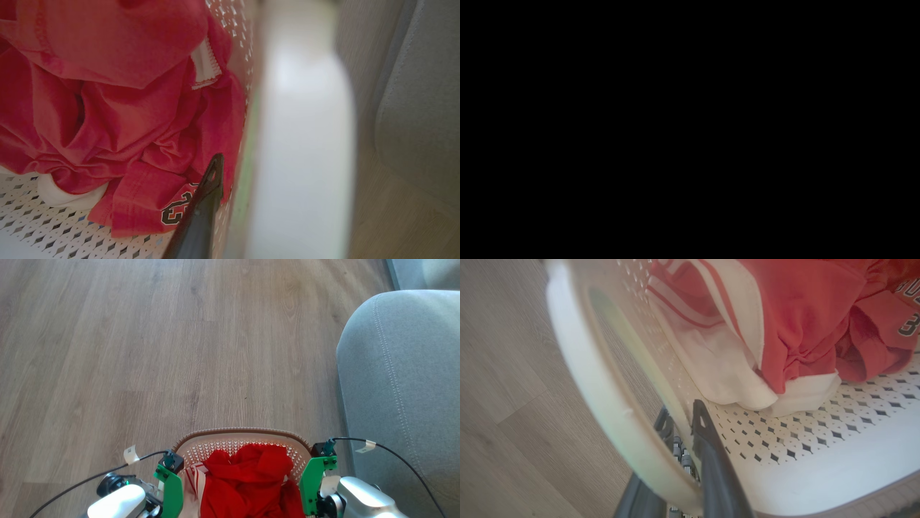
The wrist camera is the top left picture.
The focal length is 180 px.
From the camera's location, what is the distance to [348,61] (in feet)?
1.05
